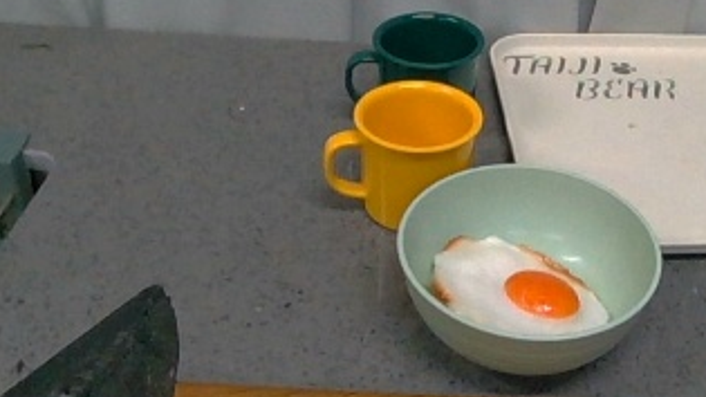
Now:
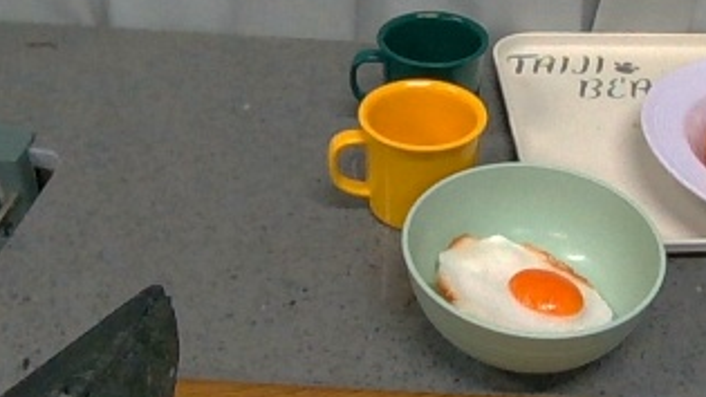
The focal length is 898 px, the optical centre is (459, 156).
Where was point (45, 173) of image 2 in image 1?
[40, 175]
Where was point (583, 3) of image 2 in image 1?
[580, 4]
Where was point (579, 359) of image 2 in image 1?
[575, 361]
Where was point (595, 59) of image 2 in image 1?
[592, 60]
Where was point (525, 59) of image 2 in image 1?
[522, 60]
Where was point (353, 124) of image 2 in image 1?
[348, 125]
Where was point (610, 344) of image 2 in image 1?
[606, 346]
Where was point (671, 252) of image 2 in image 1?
[667, 253]
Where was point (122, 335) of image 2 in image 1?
on the gripper
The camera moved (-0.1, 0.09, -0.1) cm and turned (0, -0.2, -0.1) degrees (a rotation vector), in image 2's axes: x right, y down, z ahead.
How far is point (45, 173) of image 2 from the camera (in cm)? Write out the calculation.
Same point in image 1: (40, 175)
Lens distortion: small
With the camera's turn undone = (40, 175) rotated by (0, 0.2, 0.1) degrees = (44, 174)
Disparity in x = 44 - 45 = -1 px, too small to triangulate
Estimated depth ~ 60.5 cm
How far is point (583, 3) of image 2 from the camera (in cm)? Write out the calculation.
Same point in image 1: (580, 4)
Lens distortion: small
With the camera's turn undone = (580, 4) rotated by (0, 0.2, 0.1) degrees = (583, 4)
Disparity in y = 4 - 3 = 1 px, too small to triangulate
Estimated depth ~ 73.6 cm
